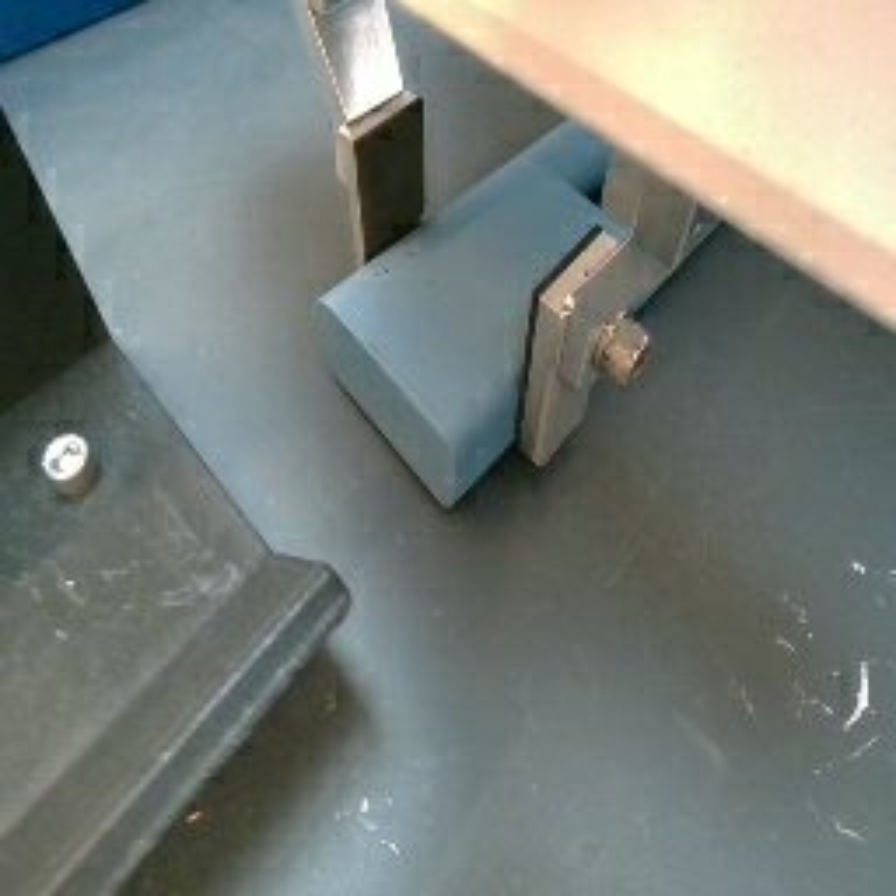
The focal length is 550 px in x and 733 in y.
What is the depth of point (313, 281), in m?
0.17
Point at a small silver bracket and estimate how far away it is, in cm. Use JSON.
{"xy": [379, 127], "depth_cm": 13.3}
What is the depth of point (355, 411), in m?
0.15
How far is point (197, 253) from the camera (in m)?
0.17
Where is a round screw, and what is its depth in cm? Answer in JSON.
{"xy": [71, 463], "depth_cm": 12.1}
